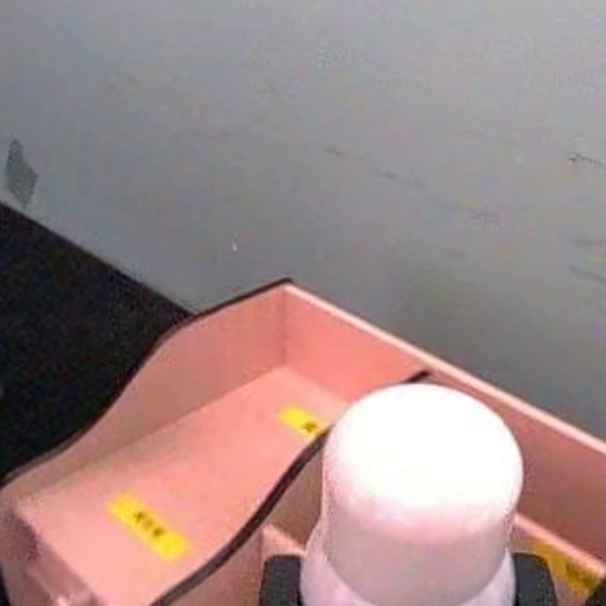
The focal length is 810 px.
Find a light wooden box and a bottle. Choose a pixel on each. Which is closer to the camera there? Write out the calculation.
Light wooden box: pixel (136, 535), depth ≈ 36.1 cm
Bottle: pixel (405, 586), depth ≈ 12.9 cm
Depths: 12.9 < 36.1
Closer: bottle
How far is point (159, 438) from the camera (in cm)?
41.8
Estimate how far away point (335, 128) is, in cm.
51.3
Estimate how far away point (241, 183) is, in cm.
60.0
